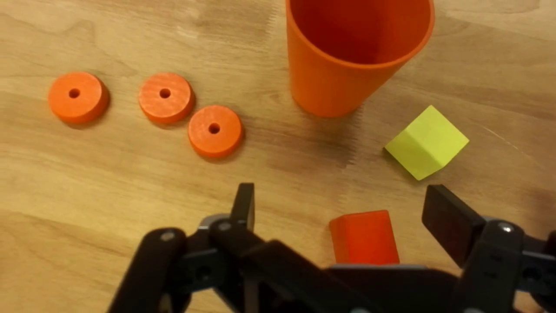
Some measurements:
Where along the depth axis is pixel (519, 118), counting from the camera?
Looks like 0.248 meters.
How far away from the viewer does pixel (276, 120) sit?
The depth is 0.232 meters.
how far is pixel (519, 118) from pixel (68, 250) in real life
Best guess: 0.332 meters.
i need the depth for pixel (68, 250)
I'd say 0.197 meters.
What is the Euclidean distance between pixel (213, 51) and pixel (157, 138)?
About 0.080 meters.
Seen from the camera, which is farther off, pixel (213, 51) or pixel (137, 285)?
Pixel (213, 51) is deeper.
